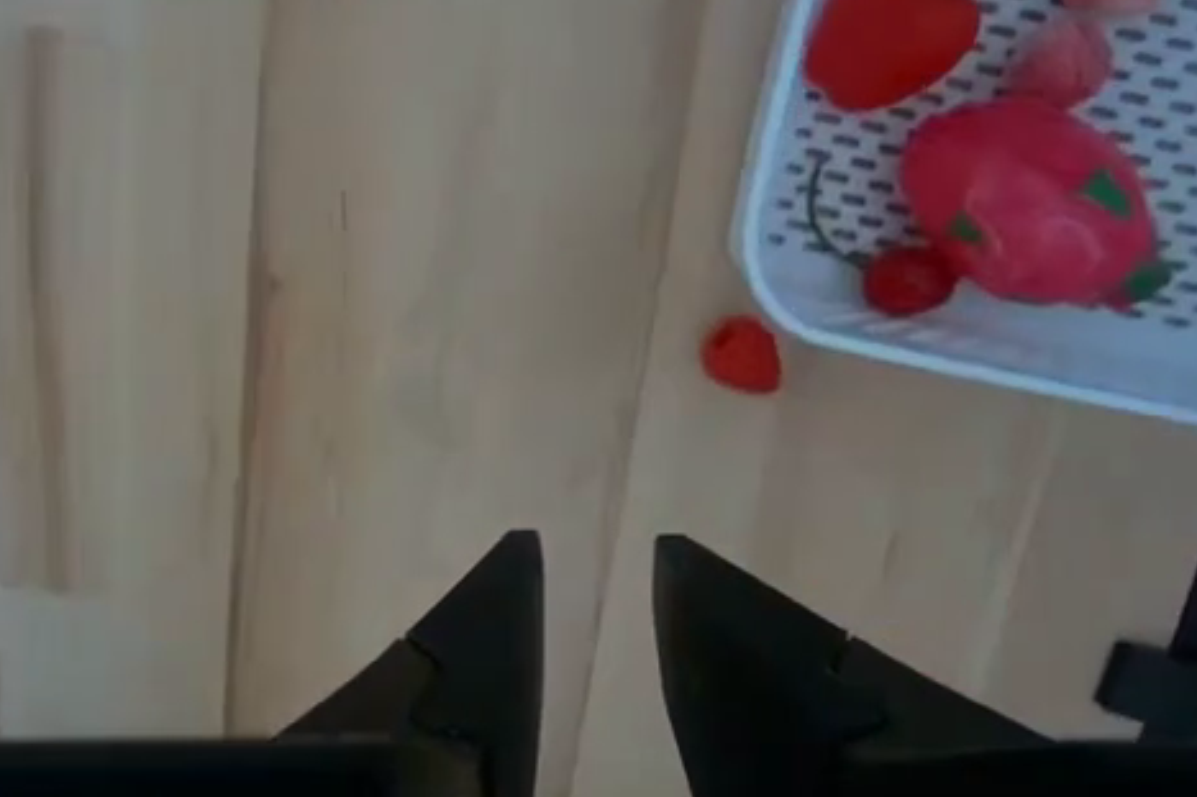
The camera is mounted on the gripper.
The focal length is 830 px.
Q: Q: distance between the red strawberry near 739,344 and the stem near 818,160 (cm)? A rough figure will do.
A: A string stretched from the red strawberry near 739,344 to the stem near 818,160 would measure 6 centimeters.
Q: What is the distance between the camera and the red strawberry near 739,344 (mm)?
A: The z-distance from the camera to the red strawberry near 739,344 is 264 millimeters.
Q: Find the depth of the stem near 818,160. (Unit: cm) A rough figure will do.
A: From the lens, the stem near 818,160 is about 26 centimeters away.
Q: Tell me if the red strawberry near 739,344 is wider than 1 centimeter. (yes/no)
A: Yes
